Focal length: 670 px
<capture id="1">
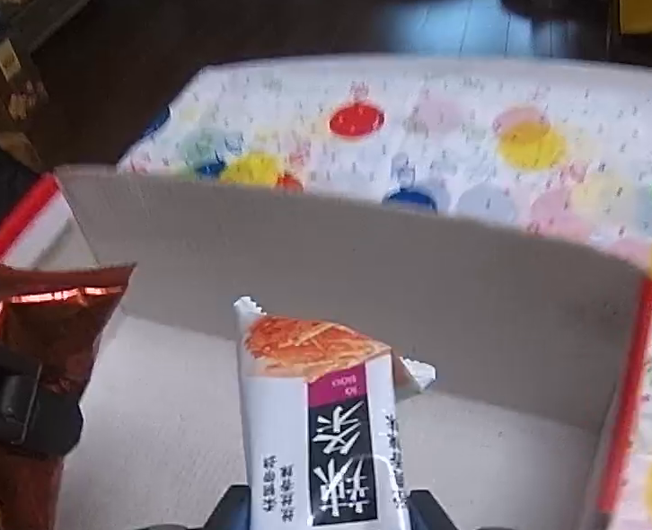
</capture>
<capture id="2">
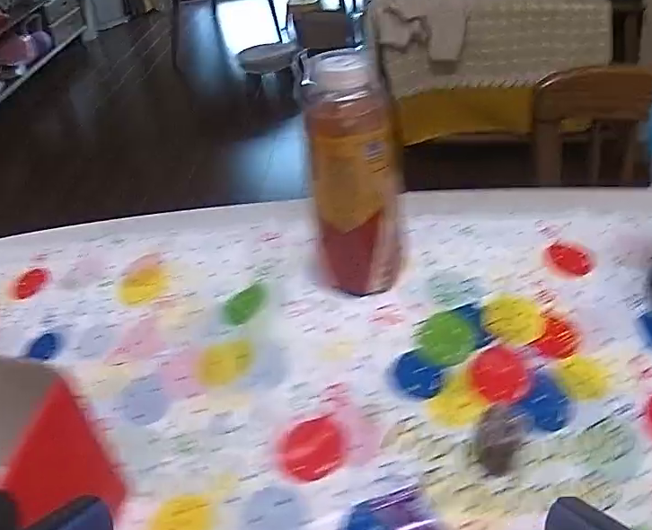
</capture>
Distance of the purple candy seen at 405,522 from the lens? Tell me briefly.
The purple candy seen at 405,522 sits about 36.0 cm away.

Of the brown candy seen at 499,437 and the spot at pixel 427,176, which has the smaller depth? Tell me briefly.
The brown candy seen at 499,437 sits closer.

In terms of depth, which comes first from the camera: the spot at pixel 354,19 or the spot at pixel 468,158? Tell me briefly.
Looks like the spot at pixel 468,158.

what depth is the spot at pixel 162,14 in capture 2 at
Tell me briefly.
I'd estimate 451.9 cm.

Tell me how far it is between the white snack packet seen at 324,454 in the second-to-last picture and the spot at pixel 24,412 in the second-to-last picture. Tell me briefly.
About 6.6 cm, straight-line.

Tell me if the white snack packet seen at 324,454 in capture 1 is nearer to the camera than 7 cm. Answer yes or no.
No.

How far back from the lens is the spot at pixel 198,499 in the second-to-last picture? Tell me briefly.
About 29.9 cm.

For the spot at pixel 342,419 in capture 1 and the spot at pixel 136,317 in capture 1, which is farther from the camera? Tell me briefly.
Probably the spot at pixel 136,317 in capture 1.

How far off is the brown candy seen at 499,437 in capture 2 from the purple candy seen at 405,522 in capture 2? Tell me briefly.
Close to 7.5 cm.

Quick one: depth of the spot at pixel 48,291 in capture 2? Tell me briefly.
59.5 cm or so.

